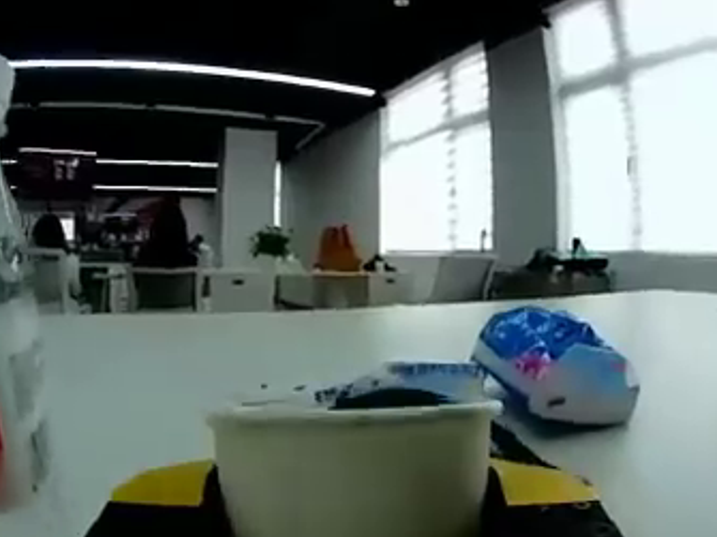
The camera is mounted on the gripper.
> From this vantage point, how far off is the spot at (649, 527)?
15.8 cm
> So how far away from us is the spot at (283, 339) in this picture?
69.1 cm
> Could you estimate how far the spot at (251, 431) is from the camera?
8.5 cm
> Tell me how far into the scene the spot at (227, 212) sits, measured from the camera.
528.1 cm
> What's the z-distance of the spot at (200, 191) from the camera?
551.0 cm
